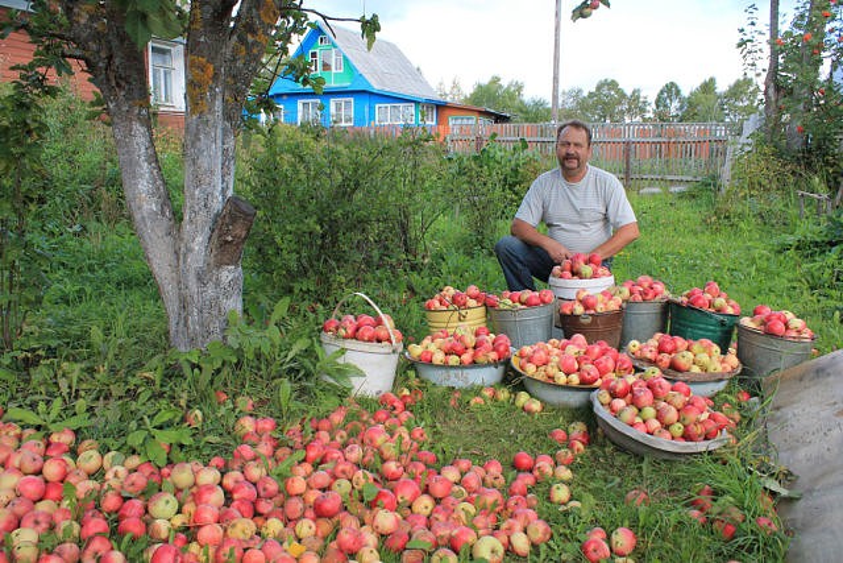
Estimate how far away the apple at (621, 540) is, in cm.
238.1
